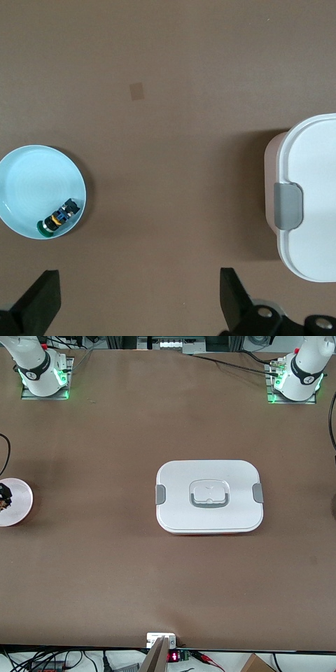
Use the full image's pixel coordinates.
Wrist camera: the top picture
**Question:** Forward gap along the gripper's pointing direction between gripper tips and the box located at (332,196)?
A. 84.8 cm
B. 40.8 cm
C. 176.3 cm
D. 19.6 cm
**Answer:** D.

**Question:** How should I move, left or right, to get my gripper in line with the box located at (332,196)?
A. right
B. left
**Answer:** A.

